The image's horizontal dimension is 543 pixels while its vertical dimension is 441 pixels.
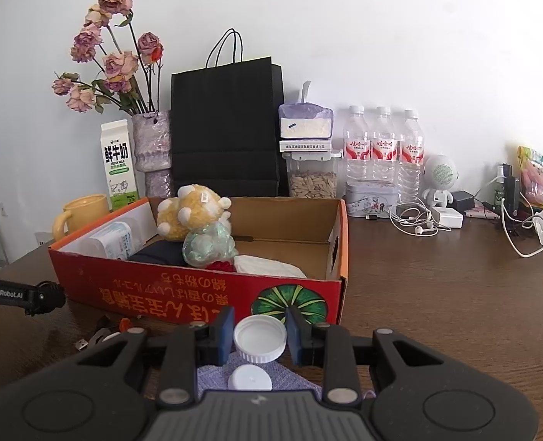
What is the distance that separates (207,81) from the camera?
573mm

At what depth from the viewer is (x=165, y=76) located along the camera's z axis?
68.5 cm

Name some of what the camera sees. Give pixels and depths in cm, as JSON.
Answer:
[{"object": "purple cloth", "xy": [286, 379], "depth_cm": 18.2}, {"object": "white jar lid", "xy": [259, 338], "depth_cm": 12.5}, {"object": "smaller white cap", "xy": [250, 377], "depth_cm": 17.2}, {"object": "seed jar", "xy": [311, 177], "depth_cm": 56.9}]

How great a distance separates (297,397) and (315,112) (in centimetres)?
53.0

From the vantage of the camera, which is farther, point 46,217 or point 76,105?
point 46,217

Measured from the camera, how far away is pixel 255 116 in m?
0.560

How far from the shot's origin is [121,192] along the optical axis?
636 mm

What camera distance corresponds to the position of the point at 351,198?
54.6 cm

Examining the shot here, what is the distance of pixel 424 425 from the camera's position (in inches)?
1.55

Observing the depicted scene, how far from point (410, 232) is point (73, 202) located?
0.656 m

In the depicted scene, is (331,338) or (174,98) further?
(174,98)

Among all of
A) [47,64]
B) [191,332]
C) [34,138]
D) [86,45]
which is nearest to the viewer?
[191,332]

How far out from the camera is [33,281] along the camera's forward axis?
0.325 metres

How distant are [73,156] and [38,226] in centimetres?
49.6

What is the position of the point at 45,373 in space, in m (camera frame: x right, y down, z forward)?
(-0.057, 0.037, 0.047)

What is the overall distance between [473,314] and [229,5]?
0.815 m

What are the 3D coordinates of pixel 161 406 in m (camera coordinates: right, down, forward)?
(-0.023, 0.039, 0.048)

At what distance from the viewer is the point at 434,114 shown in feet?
1.853
